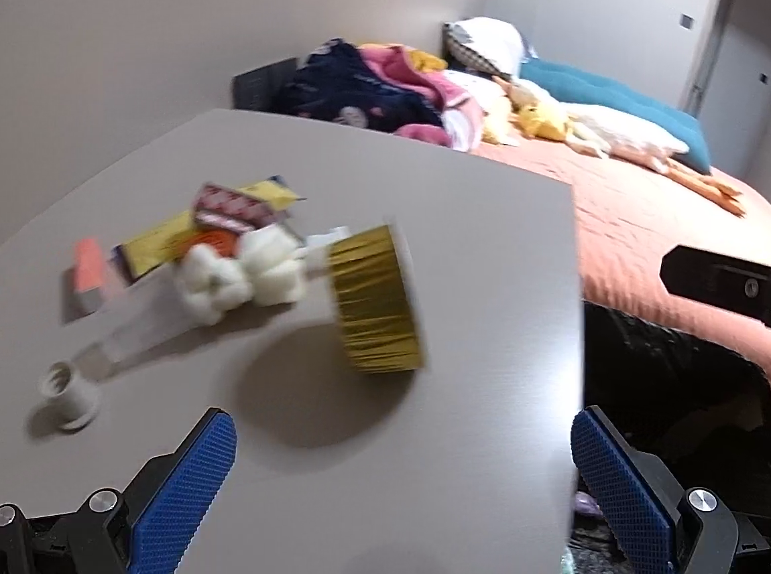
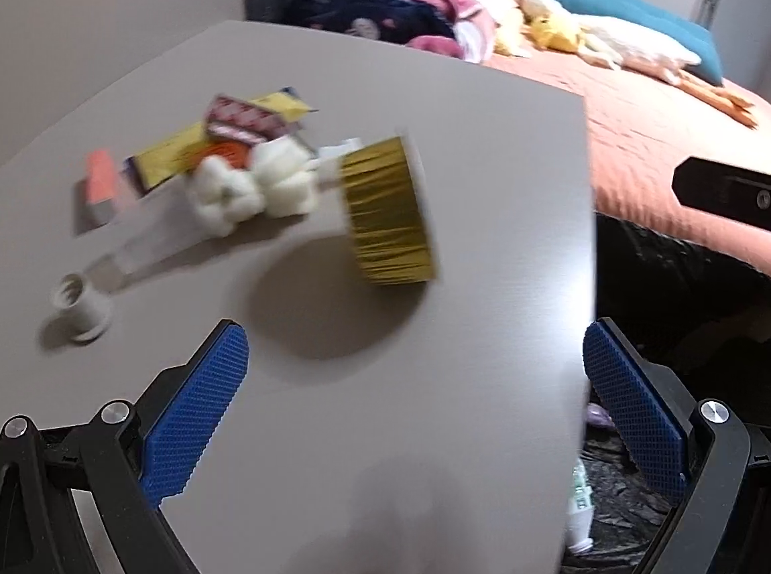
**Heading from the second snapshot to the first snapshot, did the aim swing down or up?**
up

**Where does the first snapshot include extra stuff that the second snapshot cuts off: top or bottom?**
top

